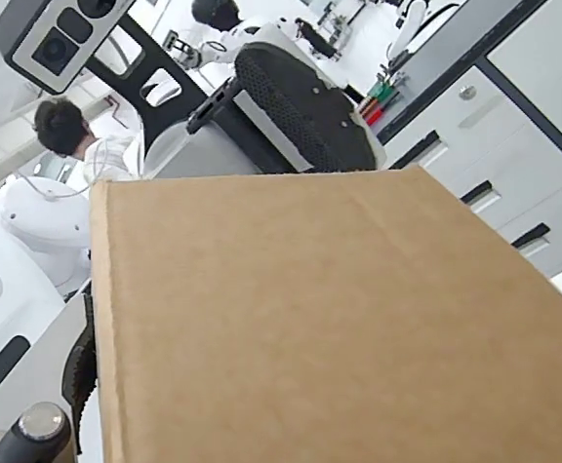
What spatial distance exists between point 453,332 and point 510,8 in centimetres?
93.2

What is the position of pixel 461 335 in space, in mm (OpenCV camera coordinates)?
(29, 18, 87)

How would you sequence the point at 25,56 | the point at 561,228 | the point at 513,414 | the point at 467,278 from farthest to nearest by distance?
the point at 561,228, the point at 25,56, the point at 467,278, the point at 513,414

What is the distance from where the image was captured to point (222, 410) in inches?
2.68

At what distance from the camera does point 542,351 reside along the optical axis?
3.42 inches

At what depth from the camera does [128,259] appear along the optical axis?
0.292 ft

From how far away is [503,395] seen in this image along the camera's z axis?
80mm

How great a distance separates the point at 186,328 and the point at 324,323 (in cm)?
2.4

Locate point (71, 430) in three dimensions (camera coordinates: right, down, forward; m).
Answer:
(-0.036, 0.035, 0.074)

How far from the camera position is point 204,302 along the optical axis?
0.084m

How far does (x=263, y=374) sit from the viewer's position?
75mm

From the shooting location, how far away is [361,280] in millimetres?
96

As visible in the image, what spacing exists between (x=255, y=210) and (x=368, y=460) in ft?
0.194

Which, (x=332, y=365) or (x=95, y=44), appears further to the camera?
(x=95, y=44)

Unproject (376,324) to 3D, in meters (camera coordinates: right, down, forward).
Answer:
(0.016, 0.016, 0.088)

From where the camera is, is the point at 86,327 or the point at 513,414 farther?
the point at 86,327

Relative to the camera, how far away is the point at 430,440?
0.072 meters

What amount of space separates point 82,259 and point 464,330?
506 mm

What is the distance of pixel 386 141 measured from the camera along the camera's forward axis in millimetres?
1023

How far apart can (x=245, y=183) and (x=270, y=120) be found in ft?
0.276

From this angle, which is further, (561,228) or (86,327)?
(561,228)

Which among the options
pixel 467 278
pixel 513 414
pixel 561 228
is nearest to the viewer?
pixel 513 414
